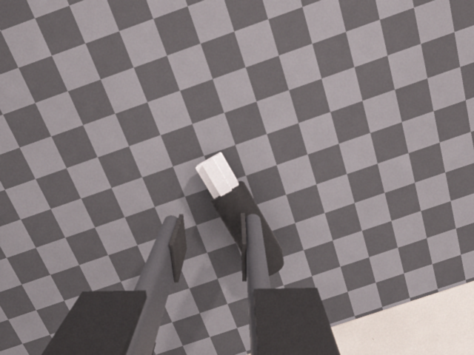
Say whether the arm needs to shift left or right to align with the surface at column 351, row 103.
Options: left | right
right
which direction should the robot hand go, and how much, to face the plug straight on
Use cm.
Right by 1 centimeter, up by 1 centimeter
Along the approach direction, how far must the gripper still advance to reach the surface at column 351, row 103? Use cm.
3 centimeters
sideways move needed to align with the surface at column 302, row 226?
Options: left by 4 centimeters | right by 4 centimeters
right by 4 centimeters
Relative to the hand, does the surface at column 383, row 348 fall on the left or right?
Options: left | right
right
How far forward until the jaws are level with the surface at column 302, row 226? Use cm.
2 centimeters
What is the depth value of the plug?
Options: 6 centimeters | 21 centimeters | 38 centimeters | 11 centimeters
11 centimeters
